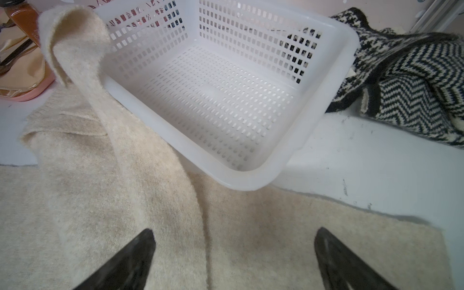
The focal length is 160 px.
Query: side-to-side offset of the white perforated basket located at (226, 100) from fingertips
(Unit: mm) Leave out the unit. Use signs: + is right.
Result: -11
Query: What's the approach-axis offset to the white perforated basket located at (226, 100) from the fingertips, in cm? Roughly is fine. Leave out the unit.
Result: 24
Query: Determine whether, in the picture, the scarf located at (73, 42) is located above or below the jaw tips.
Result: above
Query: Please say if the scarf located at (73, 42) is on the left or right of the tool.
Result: left
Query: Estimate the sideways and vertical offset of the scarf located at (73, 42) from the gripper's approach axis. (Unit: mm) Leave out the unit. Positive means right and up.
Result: -196, 103
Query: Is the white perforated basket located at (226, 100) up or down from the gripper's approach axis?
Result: up
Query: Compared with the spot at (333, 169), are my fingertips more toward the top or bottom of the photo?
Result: bottom
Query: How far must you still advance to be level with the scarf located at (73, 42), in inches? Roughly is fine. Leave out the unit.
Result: 7
